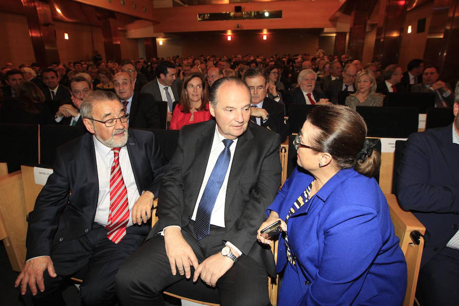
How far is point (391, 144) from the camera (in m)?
2.246
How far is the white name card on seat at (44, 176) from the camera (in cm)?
210.2
